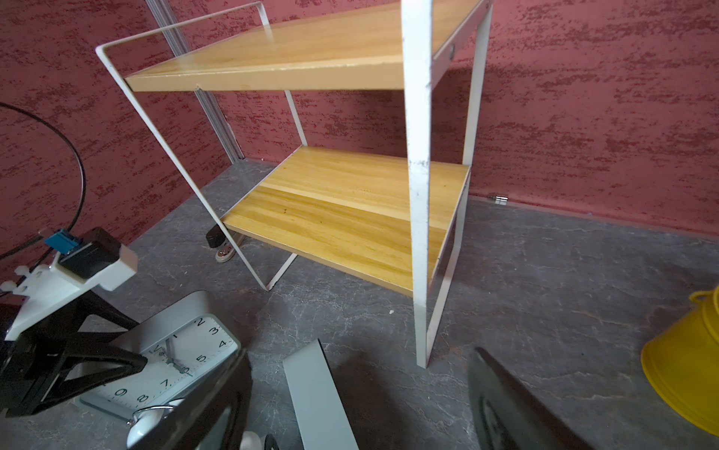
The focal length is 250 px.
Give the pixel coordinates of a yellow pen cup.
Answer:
(688, 369)

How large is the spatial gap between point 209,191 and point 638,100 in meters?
0.916

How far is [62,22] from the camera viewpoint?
1.657 ft

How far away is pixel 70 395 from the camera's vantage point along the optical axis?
23.2cm

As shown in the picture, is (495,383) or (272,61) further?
(272,61)

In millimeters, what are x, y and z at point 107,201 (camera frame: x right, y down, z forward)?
(-608, -43, 617)

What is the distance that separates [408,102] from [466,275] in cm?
35.6

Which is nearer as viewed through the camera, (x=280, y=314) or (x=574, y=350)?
(x=574, y=350)

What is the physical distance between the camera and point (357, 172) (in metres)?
0.374

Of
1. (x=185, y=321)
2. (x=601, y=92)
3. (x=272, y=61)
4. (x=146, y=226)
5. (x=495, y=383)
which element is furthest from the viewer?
(x=146, y=226)

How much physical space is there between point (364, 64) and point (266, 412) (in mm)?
383

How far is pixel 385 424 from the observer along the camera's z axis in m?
0.296

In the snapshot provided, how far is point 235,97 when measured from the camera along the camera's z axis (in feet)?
2.375

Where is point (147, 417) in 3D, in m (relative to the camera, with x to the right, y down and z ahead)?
(-0.207, 0.184, 0.251)

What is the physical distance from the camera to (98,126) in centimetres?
57.8

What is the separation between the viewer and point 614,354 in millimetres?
304

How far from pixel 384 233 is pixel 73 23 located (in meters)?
0.766

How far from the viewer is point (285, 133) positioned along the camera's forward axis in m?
0.720
